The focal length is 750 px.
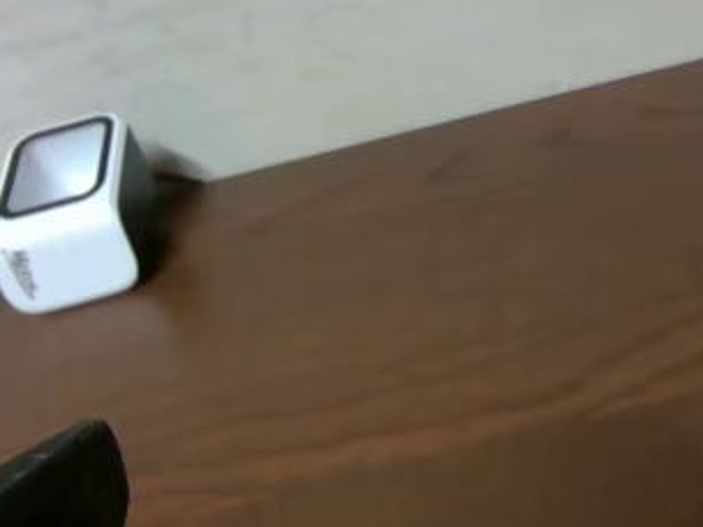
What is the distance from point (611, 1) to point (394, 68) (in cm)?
17.9

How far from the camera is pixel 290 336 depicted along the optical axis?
1.430 feet

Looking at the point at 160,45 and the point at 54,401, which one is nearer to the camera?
the point at 54,401

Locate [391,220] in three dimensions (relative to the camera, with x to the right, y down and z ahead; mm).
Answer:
(29, -29, 506)

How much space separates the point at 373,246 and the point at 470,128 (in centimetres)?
16.3

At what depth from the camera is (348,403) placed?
37.5 centimetres

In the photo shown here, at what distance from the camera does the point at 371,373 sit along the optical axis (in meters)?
0.389

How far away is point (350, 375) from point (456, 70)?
0.298 meters

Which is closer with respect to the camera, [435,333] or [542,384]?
[542,384]

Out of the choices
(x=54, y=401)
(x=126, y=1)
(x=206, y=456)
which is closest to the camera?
(x=206, y=456)

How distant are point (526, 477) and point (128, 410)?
0.732 feet

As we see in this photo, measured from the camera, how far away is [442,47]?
0.576m

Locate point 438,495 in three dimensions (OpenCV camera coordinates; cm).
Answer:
(3.7, 9.5, 31.3)

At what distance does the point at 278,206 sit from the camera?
0.577 meters

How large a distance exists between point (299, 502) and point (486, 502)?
0.082m

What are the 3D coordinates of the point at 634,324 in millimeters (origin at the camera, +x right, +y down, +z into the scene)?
(139, 31, 353)

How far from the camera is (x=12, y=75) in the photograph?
1.990ft

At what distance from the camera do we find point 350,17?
22.32 inches

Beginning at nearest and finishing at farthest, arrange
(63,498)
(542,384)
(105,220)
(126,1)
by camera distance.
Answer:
(63,498), (542,384), (105,220), (126,1)

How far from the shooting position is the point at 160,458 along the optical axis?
15.28 inches

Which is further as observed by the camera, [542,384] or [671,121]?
[671,121]

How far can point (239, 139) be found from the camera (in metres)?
0.627

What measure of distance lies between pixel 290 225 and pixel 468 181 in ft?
0.425
